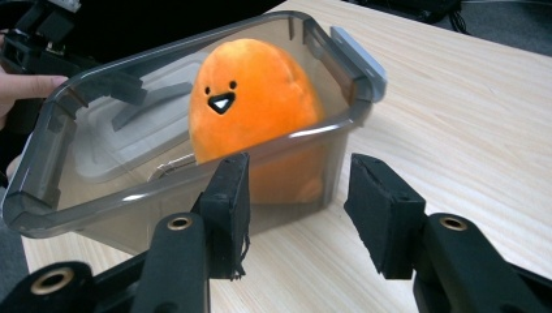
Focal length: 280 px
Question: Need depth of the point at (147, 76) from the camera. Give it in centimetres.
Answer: 26.8 cm.

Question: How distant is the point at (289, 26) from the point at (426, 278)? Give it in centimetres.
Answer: 24.7 cm.

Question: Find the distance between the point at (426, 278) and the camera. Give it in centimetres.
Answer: 6.9 cm.

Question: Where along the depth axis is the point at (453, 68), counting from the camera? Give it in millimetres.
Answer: 366 mm.

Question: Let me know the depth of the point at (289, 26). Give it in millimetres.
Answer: 263 mm.

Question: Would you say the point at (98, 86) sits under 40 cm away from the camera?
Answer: Yes.

